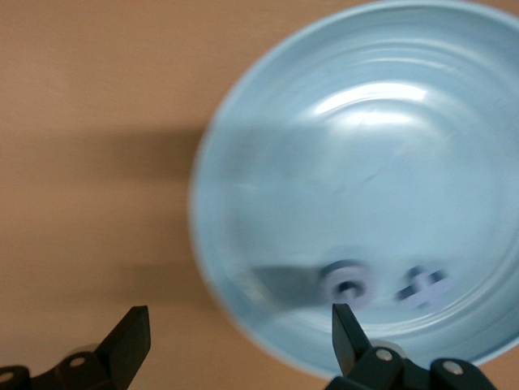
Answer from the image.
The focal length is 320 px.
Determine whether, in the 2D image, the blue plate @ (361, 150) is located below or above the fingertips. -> The blue plate @ (361, 150) appears above the fingertips in the 2D image.
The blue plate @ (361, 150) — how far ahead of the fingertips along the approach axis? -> Ignoring sideways offset, the blue plate @ (361, 150) is ahead of the fingertips along the gripper's axis by 1.2 cm.
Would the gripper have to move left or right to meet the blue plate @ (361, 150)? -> To grasp the blue plate @ (361, 150), the jaws have to slide right.
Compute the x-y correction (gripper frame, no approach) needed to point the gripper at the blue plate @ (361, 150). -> The in-plane displacement from the gripper axis to the blue plate @ (361, 150) amounts to 6.4 cm to the right and 8.3 cm up.
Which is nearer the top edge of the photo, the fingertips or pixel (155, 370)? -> The fingertips are closer to the top edge than pixel (155, 370).
